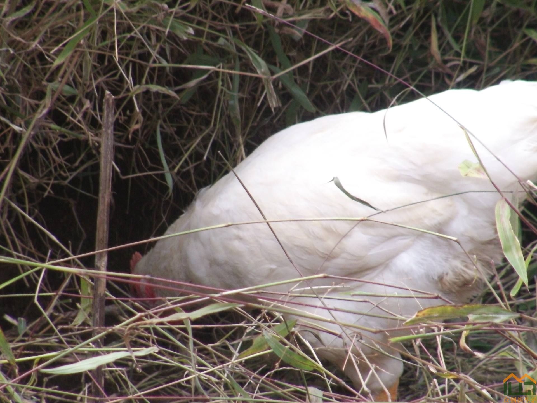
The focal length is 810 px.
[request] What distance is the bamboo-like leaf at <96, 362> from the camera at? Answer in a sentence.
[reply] It's 69.1 centimeters away.
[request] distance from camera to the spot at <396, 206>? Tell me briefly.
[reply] 86.6 centimeters, roughly.
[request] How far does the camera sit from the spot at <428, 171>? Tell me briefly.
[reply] 87.3 centimeters or so.
